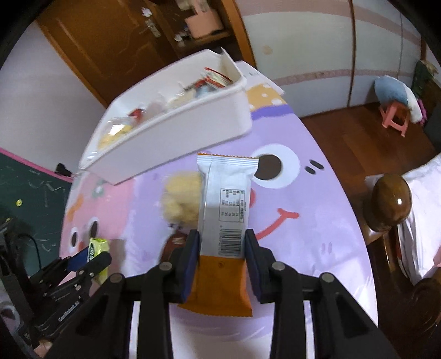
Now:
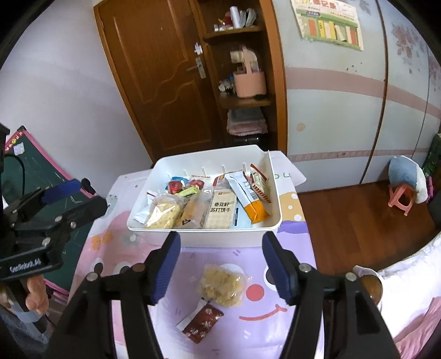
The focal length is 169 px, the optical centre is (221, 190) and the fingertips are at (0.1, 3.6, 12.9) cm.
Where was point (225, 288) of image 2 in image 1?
[194, 197]
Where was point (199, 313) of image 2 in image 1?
[166, 248]
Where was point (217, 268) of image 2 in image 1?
[181, 174]
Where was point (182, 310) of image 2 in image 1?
[150, 252]
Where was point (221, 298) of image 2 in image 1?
[192, 215]
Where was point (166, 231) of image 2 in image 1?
[115, 146]
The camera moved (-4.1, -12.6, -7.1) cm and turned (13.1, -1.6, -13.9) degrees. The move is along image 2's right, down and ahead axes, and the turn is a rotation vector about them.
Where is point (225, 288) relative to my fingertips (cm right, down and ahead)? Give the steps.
Same point in image 1: (194, 197)
Lens distortion: too large to triangulate
Estimated depth ≈ 25.6 cm
Right of the camera ≈ 0.8 cm
Down from the camera ≈ 16.9 cm
From the fingertips = (right, down, depth) - fingertips = (0.8, 16.9, 25.6) - (0.1, 3.6, 12.9) = (0.7, 13.3, 12.7) cm
Is that point where the fingertips would close? no
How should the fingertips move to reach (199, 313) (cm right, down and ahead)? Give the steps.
Same point in image 1: (166, 248)
Lens distortion: large, but it mostly cancels out here
With the camera's turn undone = (166, 248) rotated by (-13.1, 1.6, 13.9) degrees = (147, 278)
Shift in x = 147 - 199 = -52 px
Pixels from centre = 147 - 221 = -74 px
Depth = (focal length × move right - pixels from centre × move ahead) / shift = (169 × (-4.1) - (-74) × (-7.1)) / (-52) = (-692.9 - 525.4) / (-52) = -1218.3 / (-52) = 23.4 cm
Right of the camera ≈ -3.7 cm
Down from the camera ≈ 21.3 cm
From the fingertips = (right, down, depth) - fingertips = (-3.7, 21.3, 23.4) - (0.1, 3.6, 12.9) = (-3.8, 17.7, 10.5) cm
Is that point where the fingertips would close? no
